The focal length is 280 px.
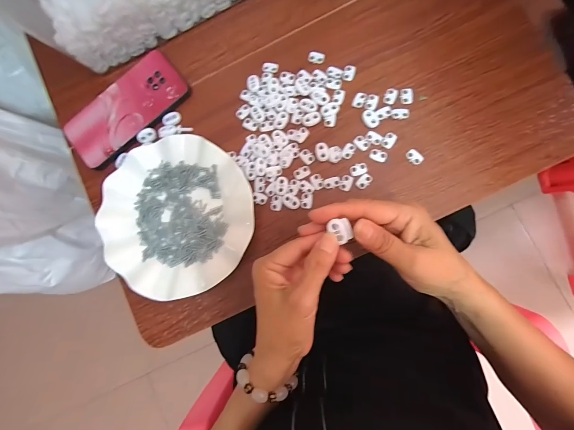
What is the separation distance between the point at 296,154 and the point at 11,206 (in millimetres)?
541

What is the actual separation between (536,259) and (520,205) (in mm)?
153

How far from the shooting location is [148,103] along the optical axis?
361mm

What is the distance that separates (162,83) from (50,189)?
1.258ft

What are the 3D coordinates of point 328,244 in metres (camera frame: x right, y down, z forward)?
(0.035, 0.025, 0.236)

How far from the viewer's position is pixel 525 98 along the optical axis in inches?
12.95

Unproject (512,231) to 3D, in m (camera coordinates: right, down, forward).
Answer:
(0.640, 0.047, 0.804)

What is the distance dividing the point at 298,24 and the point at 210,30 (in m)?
0.119

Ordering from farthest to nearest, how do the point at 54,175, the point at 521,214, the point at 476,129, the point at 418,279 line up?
the point at 521,214 > the point at 54,175 > the point at 476,129 > the point at 418,279

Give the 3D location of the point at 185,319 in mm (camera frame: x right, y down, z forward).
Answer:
(-124, 128, 345)

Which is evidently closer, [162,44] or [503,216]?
[162,44]

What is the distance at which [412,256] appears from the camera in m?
0.221

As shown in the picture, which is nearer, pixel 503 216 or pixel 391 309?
pixel 391 309

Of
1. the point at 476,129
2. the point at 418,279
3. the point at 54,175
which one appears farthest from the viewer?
the point at 54,175

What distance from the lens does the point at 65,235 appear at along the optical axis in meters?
0.604

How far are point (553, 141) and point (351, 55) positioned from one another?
0.254 meters

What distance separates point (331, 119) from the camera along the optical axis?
0.344 metres

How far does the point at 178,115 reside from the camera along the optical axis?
0.365 m

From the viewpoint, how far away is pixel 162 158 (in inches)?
13.77

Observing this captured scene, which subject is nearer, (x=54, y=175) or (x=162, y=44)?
(x=162, y=44)

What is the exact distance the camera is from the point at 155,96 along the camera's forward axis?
0.362m

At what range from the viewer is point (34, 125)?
57.7cm

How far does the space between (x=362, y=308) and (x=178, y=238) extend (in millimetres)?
267
